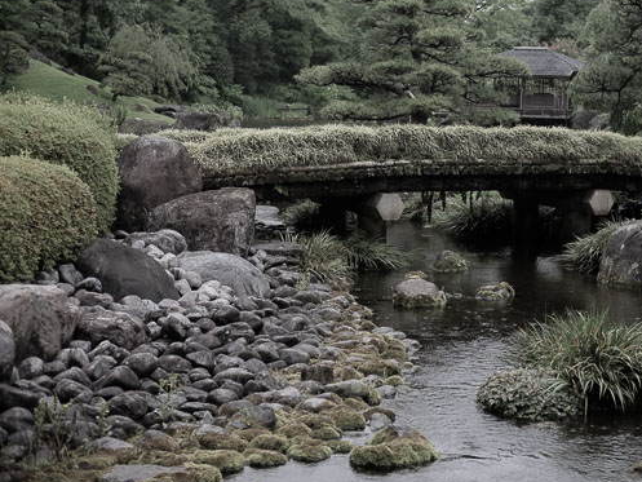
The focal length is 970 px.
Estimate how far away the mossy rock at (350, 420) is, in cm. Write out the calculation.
Edge pixels: (330, 418), (365, 418)
Physical size ≈ 29.0 cm
Apparent size = 365 - 330 = 35 px
Distance from the camera = focal length · physical size / apparent size = 970 · 29.0 / 35 = 803.7 cm
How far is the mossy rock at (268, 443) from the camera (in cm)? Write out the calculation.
Edge pixels: (249, 441), (288, 445)
Physical size ≈ 30.2 cm
Apparent size = √((288 - 249)² + (445 - 441)²) = 39 px
Distance from the camera = focal length · physical size / apparent size = 970 · 30.2 / 39 = 751.1 cm
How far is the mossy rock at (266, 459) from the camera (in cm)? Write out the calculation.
Edge pixels: (245, 459), (287, 459)
Physical size ≈ 31.5 cm
Apparent size = 287 - 245 = 42 px
Distance from the camera = focal length · physical size / apparent size = 970 · 31.5 / 42 = 727.5 cm
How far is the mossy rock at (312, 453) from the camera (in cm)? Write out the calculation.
Edge pixels: (287, 453), (332, 453)
Physical size ≈ 34.7 cm
Apparent size = 332 - 287 = 45 px
Distance from the camera = focal length · physical size / apparent size = 970 · 34.7 / 45 = 748.0 cm
